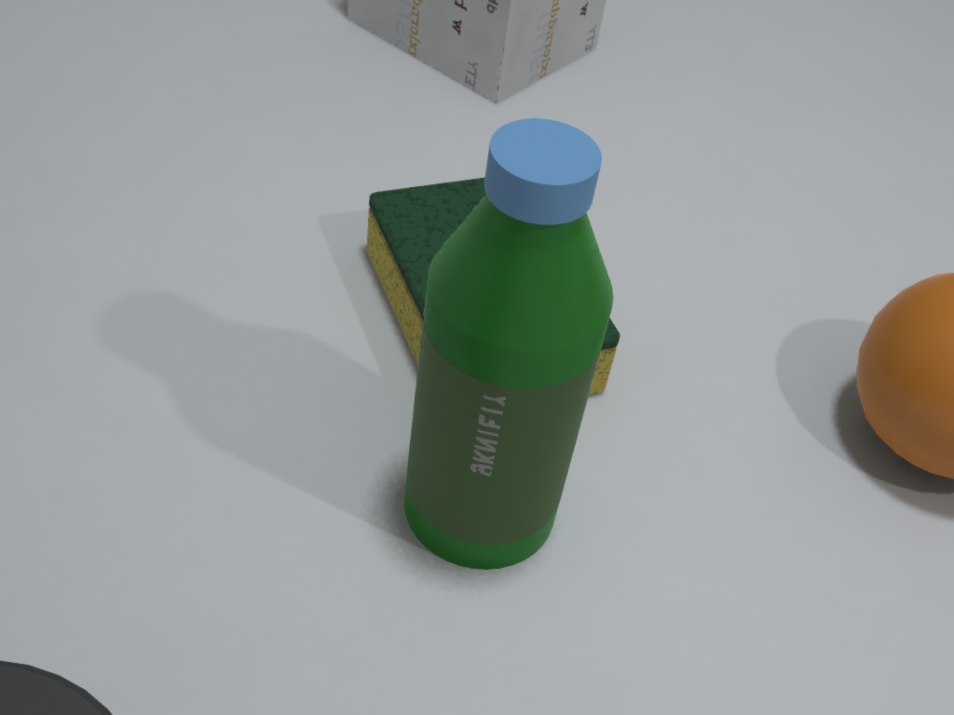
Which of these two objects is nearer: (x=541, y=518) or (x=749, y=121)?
(x=541, y=518)

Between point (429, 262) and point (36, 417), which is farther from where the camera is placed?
point (429, 262)

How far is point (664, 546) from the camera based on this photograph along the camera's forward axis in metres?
0.400

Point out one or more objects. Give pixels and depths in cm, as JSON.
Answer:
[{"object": "bottle", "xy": [509, 351], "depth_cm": 30.8}]

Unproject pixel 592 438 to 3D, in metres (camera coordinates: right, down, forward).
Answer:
(0.045, 0.032, 0.432)

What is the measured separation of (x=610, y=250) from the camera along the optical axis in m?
0.515

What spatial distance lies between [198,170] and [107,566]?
220mm

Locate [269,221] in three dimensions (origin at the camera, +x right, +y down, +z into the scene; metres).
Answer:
(-0.094, -0.062, 0.503)

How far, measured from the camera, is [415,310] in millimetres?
436

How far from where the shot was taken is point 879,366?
41.4cm

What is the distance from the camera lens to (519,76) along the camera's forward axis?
0.594 metres

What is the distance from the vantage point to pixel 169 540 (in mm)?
379

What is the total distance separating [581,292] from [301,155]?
27.1 cm

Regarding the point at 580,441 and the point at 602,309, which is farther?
the point at 580,441

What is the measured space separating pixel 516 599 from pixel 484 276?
128 mm

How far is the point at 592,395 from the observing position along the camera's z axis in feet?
1.473

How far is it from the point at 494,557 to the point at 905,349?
168 mm

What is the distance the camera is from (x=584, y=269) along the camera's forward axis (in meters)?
0.307
